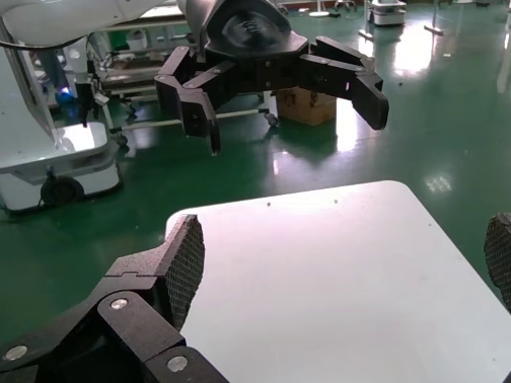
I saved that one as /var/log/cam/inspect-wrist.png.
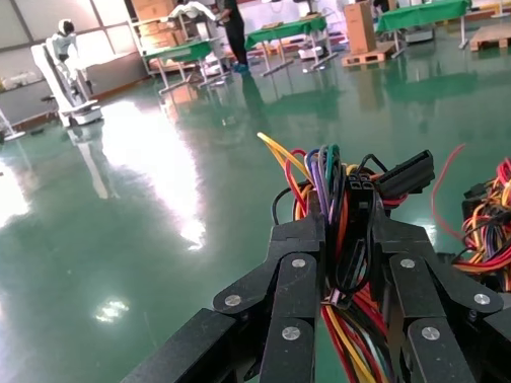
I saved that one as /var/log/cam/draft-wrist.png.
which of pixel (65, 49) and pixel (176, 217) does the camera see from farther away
Pixel (65, 49).
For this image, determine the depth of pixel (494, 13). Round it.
Approximately 7.8 meters.
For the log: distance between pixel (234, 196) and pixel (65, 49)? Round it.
Approximately 5.9 meters.
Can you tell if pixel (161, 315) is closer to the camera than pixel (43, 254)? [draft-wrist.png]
Yes.
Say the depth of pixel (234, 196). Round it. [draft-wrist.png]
Approximately 3.3 meters.
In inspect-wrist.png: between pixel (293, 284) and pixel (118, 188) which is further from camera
Pixel (118, 188).
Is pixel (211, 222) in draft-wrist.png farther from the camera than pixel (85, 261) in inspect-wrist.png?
Yes.
